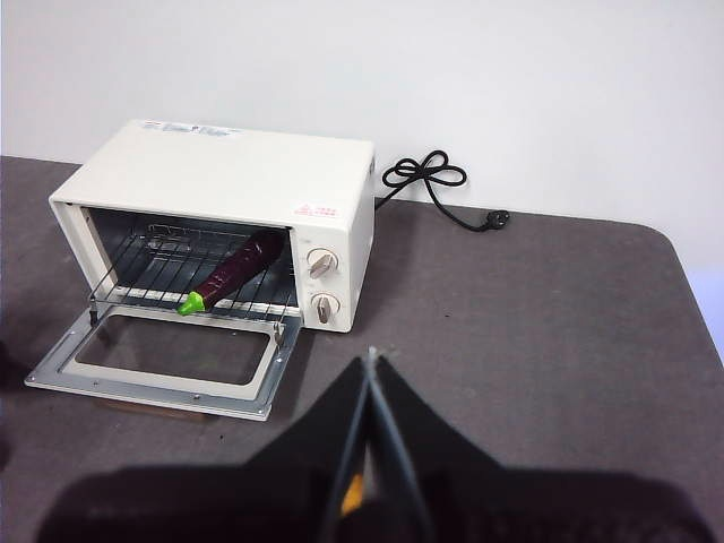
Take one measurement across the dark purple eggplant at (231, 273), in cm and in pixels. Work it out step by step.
Real size ≈ 3.8 cm
Edge pixels: (222, 262), (242, 285)
Apparent size = √((242 − 222)² + (285 − 262)²) = 30 px
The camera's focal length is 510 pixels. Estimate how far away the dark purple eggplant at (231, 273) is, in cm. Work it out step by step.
Distance = focal length × real size ÷ apparent size = 510 × 3.8 ÷ 30 = 64.6 cm
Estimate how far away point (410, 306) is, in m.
0.765
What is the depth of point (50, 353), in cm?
61.7
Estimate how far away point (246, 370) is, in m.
0.667
